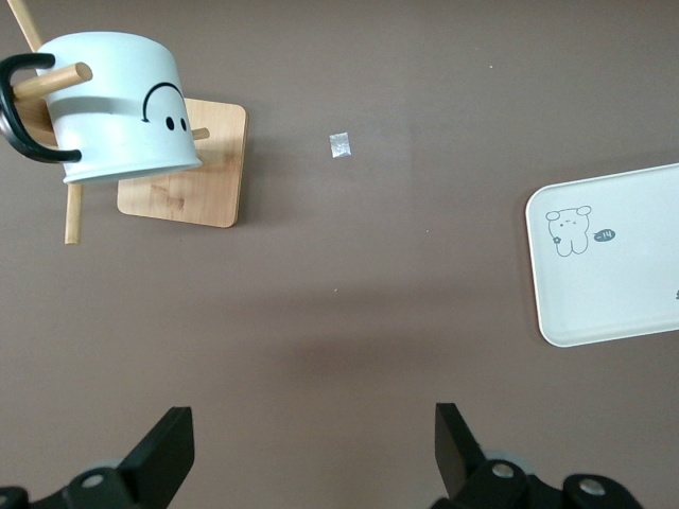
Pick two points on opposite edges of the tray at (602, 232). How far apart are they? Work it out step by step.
Real size ≈ 21.8 cm
Edge pixels: (600, 177), (619, 337)
Size in the image = √((619 - 600)² + (337 - 177)²) = 161 px
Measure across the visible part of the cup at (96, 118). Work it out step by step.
Real size ≈ 9.0 cm
Edge pixels: (84, 33), (105, 180)
Size in the image = √((105 - 84)² + (180 - 33)²) = 148 px
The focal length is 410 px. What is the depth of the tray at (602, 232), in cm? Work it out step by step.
Depth = focal length · real size / size in the image = 410 · 21.8 / 161 = 55.5 cm
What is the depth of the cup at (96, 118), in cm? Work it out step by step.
Depth = focal length · real size / size in the image = 410 · 9.0 / 148 = 24.9 cm
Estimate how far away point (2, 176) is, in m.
0.556
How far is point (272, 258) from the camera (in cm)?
55.7
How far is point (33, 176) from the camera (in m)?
0.555
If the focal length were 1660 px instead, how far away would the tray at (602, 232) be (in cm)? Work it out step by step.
Depth = focal length · real size / size in the image = 1660 · 21.8 / 161 = 224.8 cm
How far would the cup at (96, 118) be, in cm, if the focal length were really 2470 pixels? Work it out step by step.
Depth = focal length · real size / size in the image = 2470 · 9.0 / 148 = 150.2 cm
